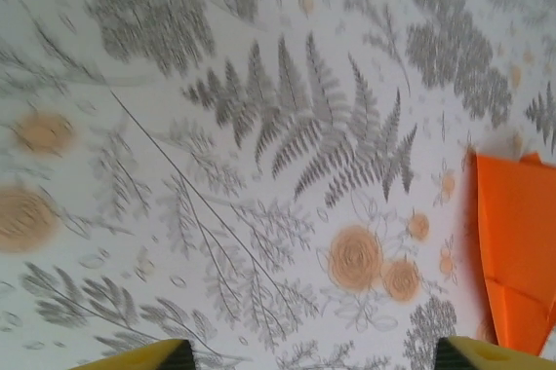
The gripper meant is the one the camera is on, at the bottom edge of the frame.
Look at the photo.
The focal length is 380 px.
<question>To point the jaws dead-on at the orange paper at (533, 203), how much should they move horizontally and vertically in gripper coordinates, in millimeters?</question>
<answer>159 mm to the right, 38 mm down</answer>
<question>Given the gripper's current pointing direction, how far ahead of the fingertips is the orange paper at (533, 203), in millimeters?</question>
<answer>178 mm</answer>
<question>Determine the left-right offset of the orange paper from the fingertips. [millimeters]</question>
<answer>159 mm to the right</answer>
